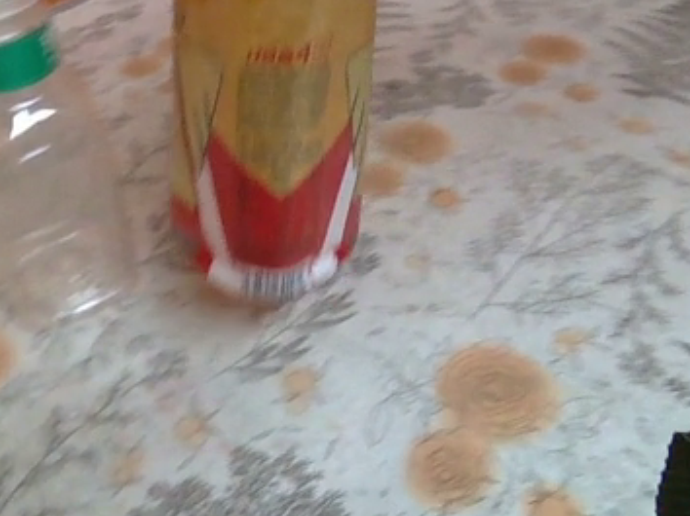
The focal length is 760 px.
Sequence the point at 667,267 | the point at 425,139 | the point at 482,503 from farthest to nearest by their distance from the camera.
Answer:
the point at 425,139 > the point at 667,267 > the point at 482,503

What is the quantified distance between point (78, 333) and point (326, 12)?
7.37 inches

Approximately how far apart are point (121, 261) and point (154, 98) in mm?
170

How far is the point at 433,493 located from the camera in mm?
279

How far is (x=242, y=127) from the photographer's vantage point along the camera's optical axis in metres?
0.247

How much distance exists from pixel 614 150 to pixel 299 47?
0.257 m

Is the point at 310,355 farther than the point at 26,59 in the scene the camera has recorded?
Yes

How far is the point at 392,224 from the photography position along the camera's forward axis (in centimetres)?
38.3

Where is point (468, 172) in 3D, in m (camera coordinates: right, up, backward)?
(0.066, 0.046, -0.414)

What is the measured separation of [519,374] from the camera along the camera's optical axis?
1.039 feet

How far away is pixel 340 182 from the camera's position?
274mm

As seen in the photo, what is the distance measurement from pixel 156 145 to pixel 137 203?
5.4 centimetres

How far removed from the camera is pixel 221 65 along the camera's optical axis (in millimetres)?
235

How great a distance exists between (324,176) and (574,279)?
0.488 feet

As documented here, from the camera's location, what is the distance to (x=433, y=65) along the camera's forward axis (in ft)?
1.635

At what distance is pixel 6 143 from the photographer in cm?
26.8

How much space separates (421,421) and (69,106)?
0.181 meters

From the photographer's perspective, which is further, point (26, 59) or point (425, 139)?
point (425, 139)

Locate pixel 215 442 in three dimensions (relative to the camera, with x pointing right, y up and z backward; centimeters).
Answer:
(-5.0, -7.0, -29.1)

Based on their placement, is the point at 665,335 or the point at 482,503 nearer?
the point at 482,503

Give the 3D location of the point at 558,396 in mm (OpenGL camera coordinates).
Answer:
(83, -54, -310)

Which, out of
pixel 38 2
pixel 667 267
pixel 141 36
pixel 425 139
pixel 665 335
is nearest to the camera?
pixel 38 2

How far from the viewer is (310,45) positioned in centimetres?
23.0
